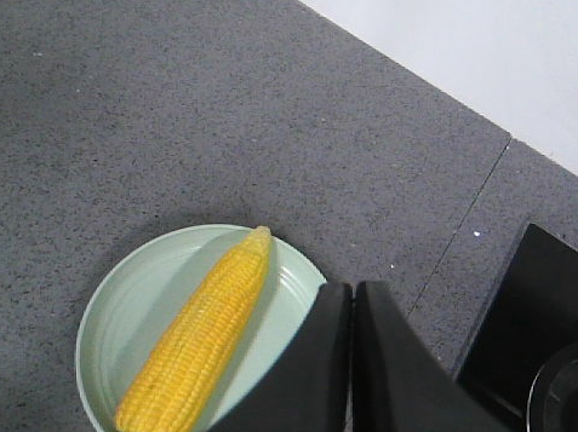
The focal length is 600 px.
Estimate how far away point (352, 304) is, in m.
0.10
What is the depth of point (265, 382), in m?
0.08
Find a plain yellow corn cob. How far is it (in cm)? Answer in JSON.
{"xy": [164, 402], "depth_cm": 39.8}
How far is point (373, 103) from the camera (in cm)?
66.3
